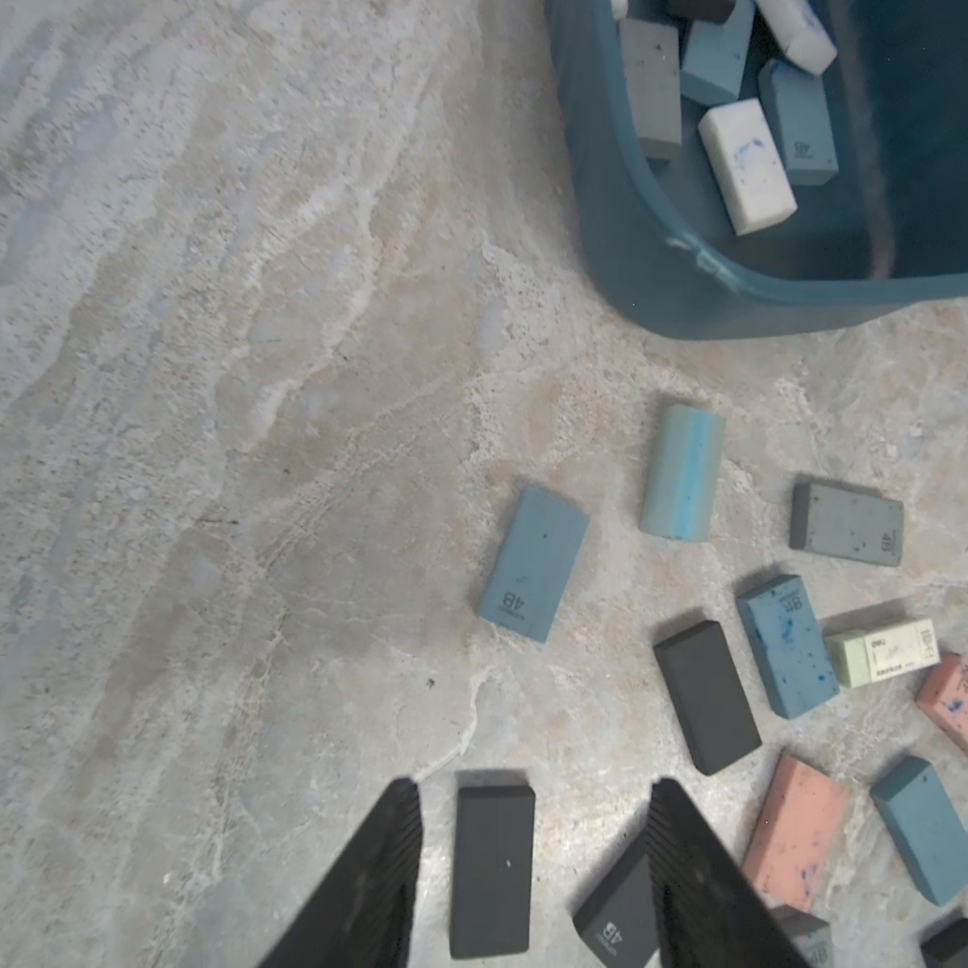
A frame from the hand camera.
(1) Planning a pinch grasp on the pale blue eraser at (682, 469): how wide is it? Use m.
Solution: 0.024 meters
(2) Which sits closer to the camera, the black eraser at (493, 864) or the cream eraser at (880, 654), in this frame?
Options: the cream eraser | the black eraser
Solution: the black eraser
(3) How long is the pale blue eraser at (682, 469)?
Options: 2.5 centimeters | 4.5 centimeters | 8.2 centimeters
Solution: 4.5 centimeters
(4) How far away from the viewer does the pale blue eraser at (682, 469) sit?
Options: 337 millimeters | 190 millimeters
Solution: 190 millimeters
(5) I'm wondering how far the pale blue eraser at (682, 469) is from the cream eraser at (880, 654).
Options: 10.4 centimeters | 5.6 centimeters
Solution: 10.4 centimeters
